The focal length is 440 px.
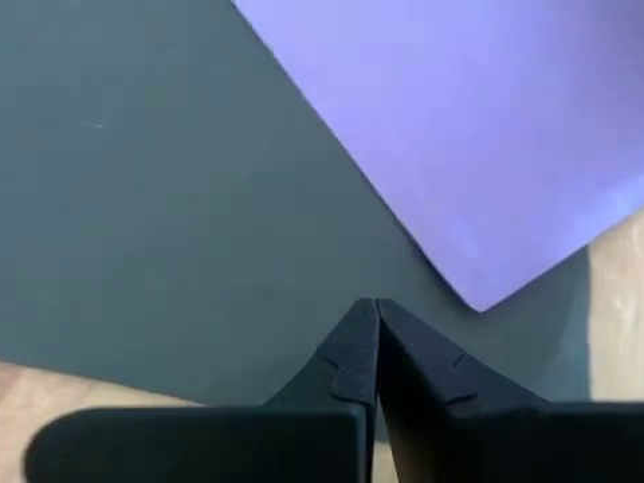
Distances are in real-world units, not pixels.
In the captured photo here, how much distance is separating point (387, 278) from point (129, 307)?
0.074m

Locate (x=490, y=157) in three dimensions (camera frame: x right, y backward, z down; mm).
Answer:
(57, -146, -29)

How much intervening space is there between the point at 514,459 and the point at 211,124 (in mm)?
138

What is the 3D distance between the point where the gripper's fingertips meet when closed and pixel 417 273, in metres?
0.027

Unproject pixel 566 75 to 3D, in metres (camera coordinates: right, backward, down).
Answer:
(0.093, -0.160, -0.063)

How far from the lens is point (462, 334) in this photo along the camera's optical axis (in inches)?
4.81

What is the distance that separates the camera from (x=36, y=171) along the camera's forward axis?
142 mm

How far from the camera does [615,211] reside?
5.46 inches

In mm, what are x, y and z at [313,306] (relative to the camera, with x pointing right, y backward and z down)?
(-2, -125, 19)

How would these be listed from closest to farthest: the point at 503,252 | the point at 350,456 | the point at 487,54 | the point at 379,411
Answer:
1. the point at 350,456
2. the point at 379,411
3. the point at 503,252
4. the point at 487,54

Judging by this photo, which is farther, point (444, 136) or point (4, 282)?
point (444, 136)

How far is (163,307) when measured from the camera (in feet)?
0.409

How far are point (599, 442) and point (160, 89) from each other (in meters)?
0.162

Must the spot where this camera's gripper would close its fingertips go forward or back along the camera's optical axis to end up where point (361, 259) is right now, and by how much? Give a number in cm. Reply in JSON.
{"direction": "forward", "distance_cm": 2.2}

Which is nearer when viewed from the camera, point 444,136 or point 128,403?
point 128,403

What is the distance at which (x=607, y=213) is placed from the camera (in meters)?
0.138

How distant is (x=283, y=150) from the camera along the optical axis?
0.146 metres

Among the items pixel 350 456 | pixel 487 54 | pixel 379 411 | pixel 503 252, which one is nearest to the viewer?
pixel 350 456

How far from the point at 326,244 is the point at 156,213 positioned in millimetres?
54

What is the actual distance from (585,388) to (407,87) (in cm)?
11.3

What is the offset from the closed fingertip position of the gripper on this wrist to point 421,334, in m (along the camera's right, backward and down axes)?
(0.004, 0.026, -0.002)

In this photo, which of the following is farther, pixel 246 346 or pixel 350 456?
pixel 246 346

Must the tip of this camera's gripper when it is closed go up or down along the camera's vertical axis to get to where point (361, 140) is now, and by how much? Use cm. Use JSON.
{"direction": "up", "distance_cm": 5.5}

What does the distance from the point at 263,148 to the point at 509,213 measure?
0.083m

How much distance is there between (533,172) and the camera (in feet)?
0.471

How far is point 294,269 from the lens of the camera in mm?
130

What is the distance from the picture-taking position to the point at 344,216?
5.39 inches
